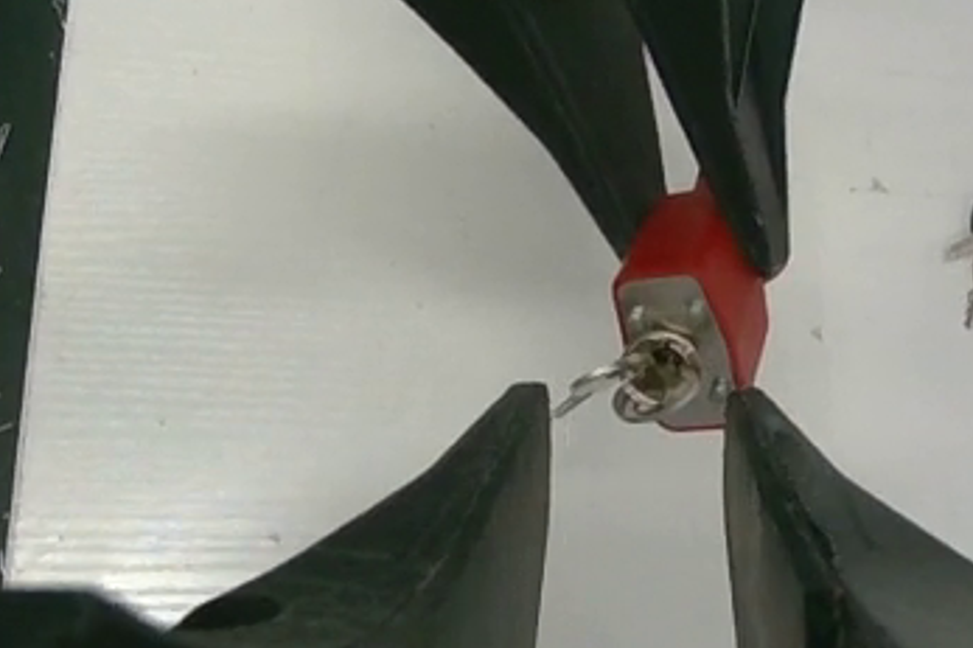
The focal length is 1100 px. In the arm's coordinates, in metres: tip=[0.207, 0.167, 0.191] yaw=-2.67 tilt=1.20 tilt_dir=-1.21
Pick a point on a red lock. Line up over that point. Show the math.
Red lock: pixel (691, 287)
Where the gripper would land: (461, 530)
Offset right in the image ≈ 0.015 m
Offset up in the image ≈ 0.026 m
Image right, in the arm's axes = (cos(yaw), sin(yaw)) = (cos(-2.67), sin(-2.67)) = (-0.891, -0.454)
Image up, in the arm's axes = (-sin(yaw), cos(yaw)) = (0.454, -0.891)
Move = offset right × image right + offset up × image up = 0.015 × (-0.891, -0.454) + 0.026 × (0.454, -0.891) = (-0.002, -0.030) m
New position = tip + move = (0.207, 0.167) + (-0.002, -0.030) = (0.205, 0.137) m
Length of the move = √((-0.002)² + (-0.030)²) = 0.030 m
Lined up to begin with (within 0.02 m)? 0.030 ≥ 0.02, so no
